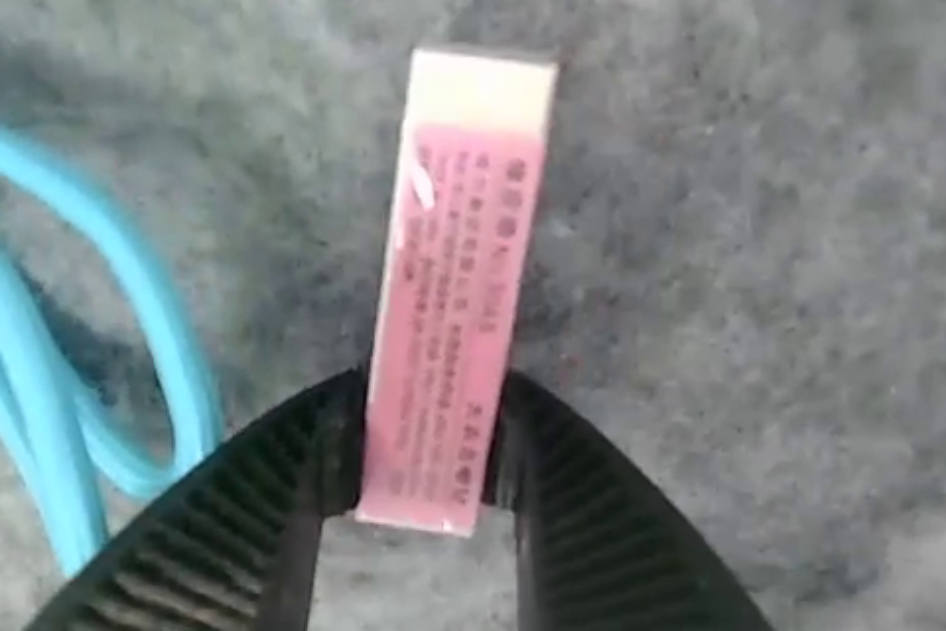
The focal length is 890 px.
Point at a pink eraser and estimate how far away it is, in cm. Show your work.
Pixel: (454, 314)
Edges: (421, 528), (486, 51)
Apparent size = √((486 - 421)² + (528 - 51)²) = 481 px
Actual size ≈ 6.2 cm
Depth = focal length · actual size / apparent size = 890 · 6.2 / 481 = 11.5 cm
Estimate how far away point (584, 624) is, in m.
0.086
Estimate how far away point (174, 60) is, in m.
0.111
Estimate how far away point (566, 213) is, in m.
0.115
